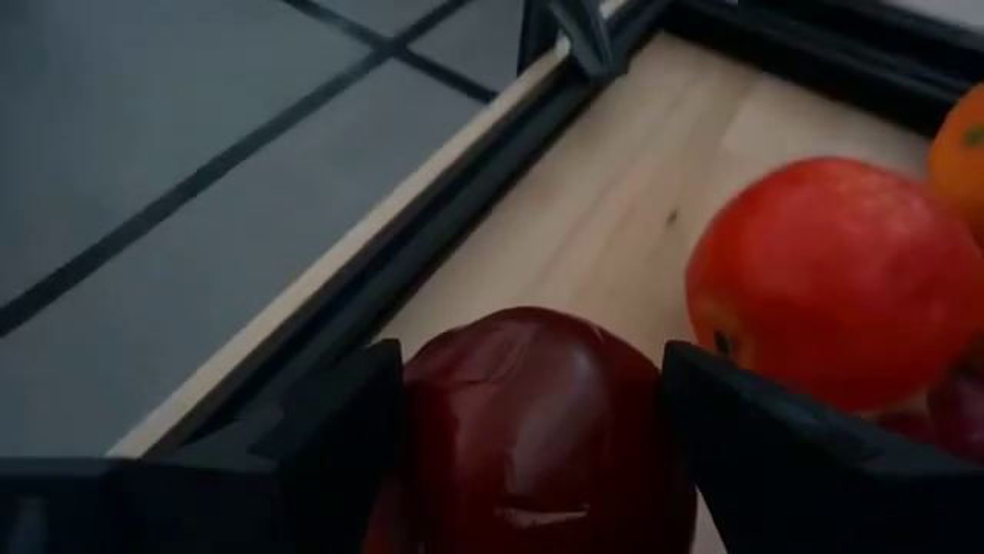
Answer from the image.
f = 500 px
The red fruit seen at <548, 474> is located 1.1 inches from the end effector's fingertips.
